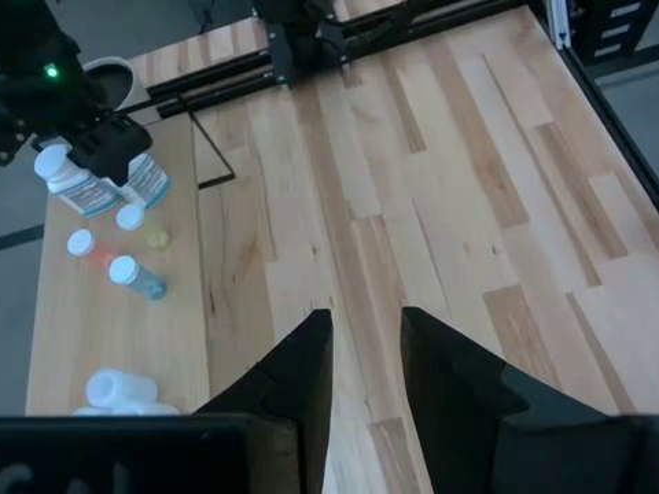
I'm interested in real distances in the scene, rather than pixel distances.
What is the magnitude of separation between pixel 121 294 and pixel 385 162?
0.39 meters

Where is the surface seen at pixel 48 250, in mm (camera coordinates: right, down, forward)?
(-330, 4, 513)

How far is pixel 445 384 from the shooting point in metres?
0.08

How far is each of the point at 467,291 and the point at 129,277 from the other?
0.38 meters

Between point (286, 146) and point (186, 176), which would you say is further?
point (286, 146)

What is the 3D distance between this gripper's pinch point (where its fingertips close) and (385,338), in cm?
44.6

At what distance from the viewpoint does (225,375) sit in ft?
1.84

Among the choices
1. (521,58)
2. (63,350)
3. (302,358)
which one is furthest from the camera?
(521,58)

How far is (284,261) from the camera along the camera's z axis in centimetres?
61.5

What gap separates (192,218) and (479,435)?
1.532 ft

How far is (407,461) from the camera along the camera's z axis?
480mm

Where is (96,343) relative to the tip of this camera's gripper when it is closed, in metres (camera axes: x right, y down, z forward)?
(-0.248, 0.079, 0.340)

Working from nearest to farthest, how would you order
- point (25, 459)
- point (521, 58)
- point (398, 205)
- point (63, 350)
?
point (25, 459) → point (63, 350) → point (398, 205) → point (521, 58)

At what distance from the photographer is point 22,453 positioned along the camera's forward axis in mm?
36

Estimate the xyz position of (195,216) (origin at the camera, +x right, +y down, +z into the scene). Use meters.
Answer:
(-0.150, -0.034, 0.495)

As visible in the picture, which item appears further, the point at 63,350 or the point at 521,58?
the point at 521,58

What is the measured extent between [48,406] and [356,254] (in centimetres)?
38.4

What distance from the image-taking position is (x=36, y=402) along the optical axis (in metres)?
0.43

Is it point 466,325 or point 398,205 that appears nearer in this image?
point 466,325

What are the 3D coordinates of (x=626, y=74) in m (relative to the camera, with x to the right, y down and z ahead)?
(1.031, -0.598, 1.548)

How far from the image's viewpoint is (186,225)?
491 millimetres

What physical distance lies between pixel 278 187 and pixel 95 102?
0.32m

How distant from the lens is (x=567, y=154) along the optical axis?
0.60 meters

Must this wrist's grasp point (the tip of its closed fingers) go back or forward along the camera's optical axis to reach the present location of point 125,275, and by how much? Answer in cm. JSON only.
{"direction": "forward", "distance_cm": 29.4}

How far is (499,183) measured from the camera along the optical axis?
1.968ft

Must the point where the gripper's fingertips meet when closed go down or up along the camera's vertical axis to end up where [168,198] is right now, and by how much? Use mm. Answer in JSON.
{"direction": "up", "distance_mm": 77}

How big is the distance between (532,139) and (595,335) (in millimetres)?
277
